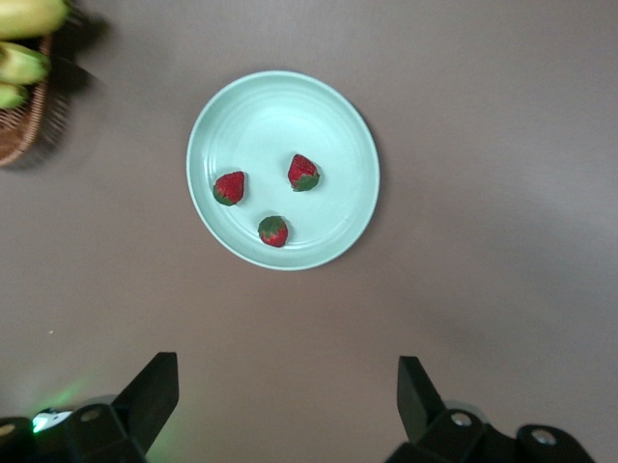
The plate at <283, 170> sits 0.263 m from the gripper's fingertips.
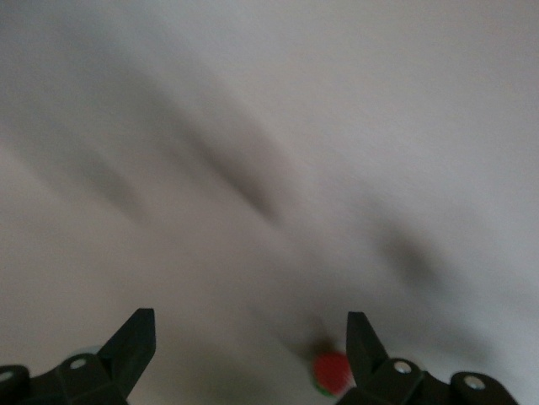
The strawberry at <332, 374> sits 0.130 m from the gripper's fingertips.
